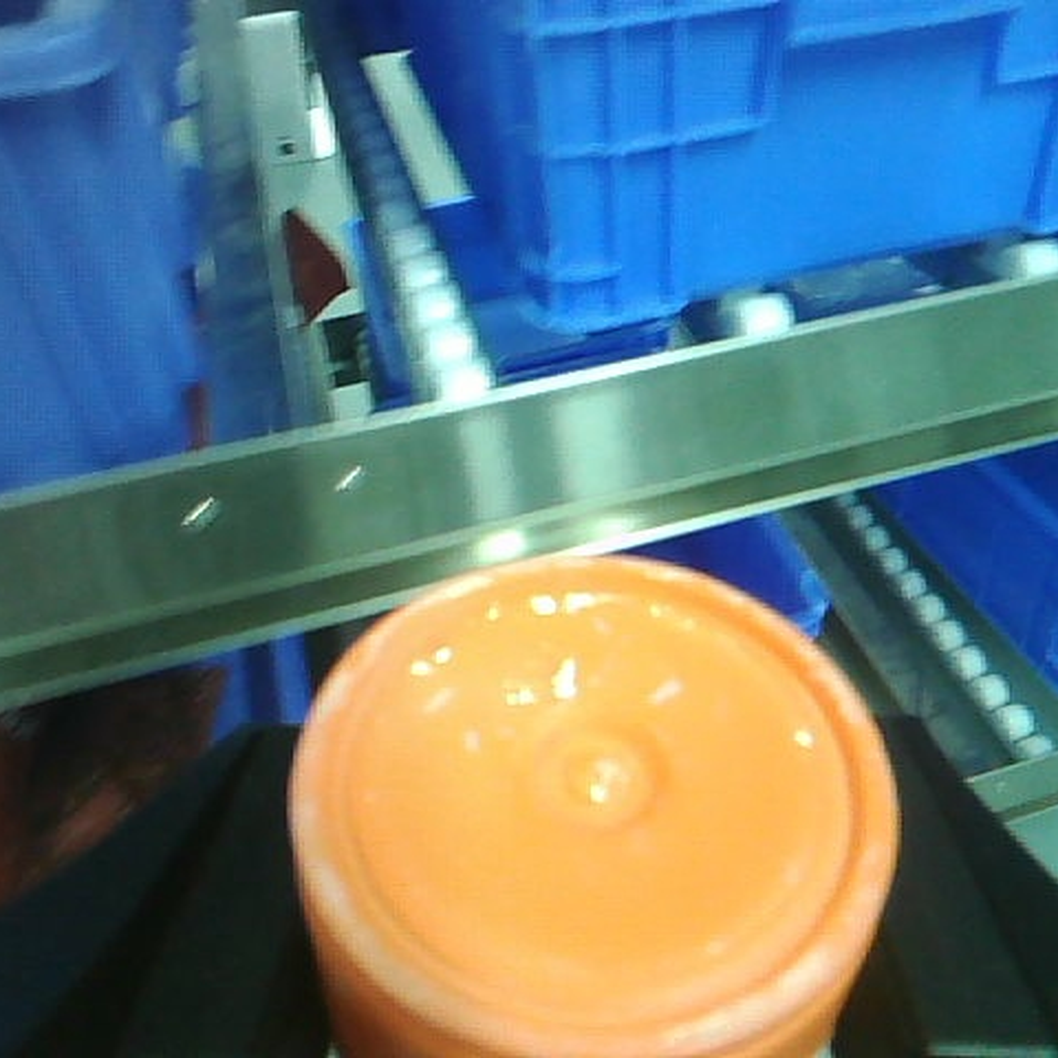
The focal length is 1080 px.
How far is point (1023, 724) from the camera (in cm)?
103.2
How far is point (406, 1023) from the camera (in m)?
0.076
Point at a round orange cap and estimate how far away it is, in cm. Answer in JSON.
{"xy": [591, 772], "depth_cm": 8.9}
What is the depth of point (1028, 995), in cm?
7.3
